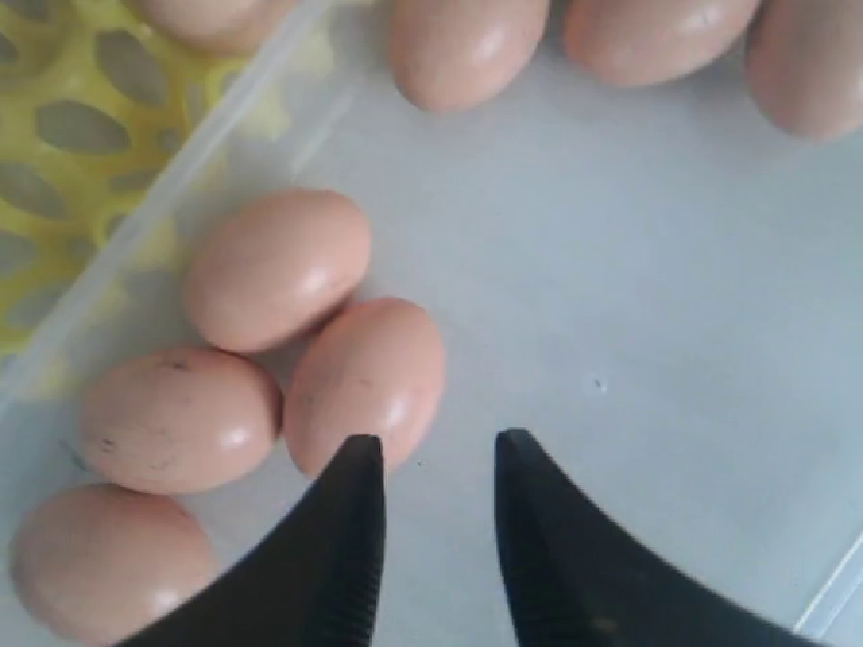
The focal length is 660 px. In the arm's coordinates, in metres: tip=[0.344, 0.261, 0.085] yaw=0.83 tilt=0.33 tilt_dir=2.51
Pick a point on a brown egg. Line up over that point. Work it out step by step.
Brown egg: pixel (364, 386)
Going straight down, the gripper lands at: (438, 411)
Error right in the picture ≈ -0.019 m
Error up in the picture ≈ 0.008 m
Picture right, in the arm's axes = (cos(yaw), sin(yaw)) = (cos(0.83), sin(0.83)) = (0.675, 0.738)
Picture up, in the arm's axes = (-sin(yaw), cos(yaw)) = (-0.738, 0.675)
Move = error right · picture right + error up · picture up = -0.019 · (0.675, 0.738) + 0.008 · (-0.738, 0.675) = (-0.019, -0.009) m
Goal = tip + move = (0.344, 0.261) + (-0.019, -0.009) = (0.325, 0.252) m
Distance to move = √((-0.019)² + (-0.009)²) = 0.021 m
Lined up to begin with (within 0.02 m)? 0.021 ≥ 0.02, so no
